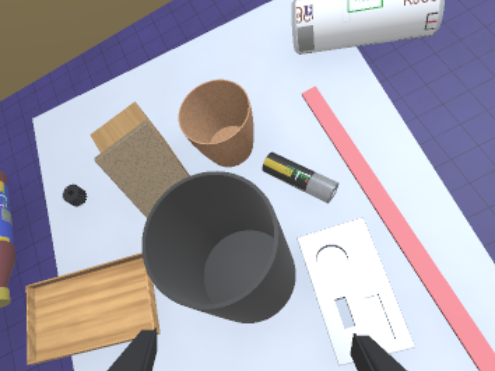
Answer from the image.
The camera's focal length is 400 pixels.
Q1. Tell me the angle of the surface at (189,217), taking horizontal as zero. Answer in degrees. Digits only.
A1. 90

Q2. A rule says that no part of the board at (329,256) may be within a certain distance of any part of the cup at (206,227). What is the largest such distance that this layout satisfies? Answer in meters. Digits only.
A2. 0.01

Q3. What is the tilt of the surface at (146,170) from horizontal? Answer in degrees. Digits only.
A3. 59

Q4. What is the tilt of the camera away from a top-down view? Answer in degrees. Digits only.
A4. 26

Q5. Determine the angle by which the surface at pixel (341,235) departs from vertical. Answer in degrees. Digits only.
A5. 90

